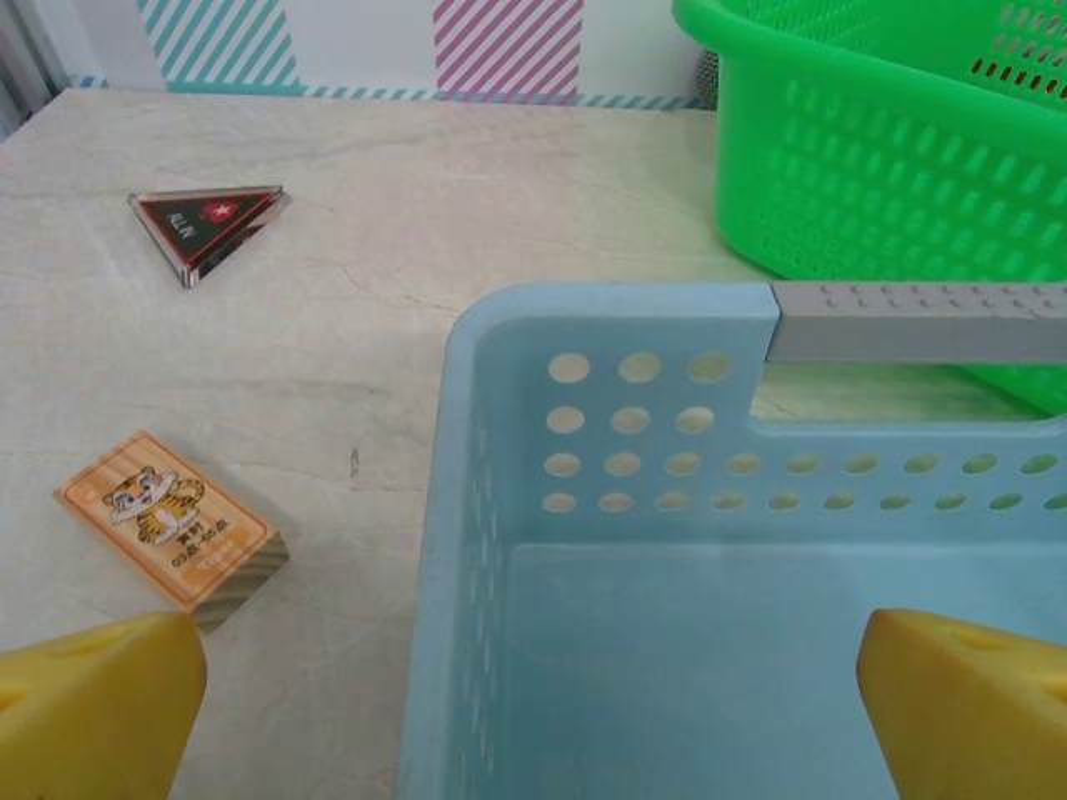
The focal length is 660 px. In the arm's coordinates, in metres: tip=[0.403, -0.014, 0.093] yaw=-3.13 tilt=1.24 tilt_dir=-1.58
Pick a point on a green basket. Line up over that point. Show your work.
Green basket: at (894, 129)
Spot straight below the gripper: (514, 785)
Offset right in the image: about 0.103 m
Offset up in the image: about 0.142 m
Image right, in the arm's axes = (cos(yaw), sin(yaw)) = (cos(-3.13), sin(-3.13)) = (-1.000, -0.012)
Image up, in the arm's axes = (-sin(yaw), cos(yaw)) = (0.012, -1.000)
Move = offset right * image right + offset up * image up = 0.103 * (-1.000, -0.012) + 0.142 * (0.012, -1.000) = (-0.101, -0.143) m
Goal = tip + move = (0.403, -0.014) + (-0.101, -0.143) = (0.302, -0.157) m
Length of the move = sqrt((-0.101)^2 + (-0.143)^2) = 0.175 m
Already lined up (within 0.02 m)? 0.175 >= 0.02, so no
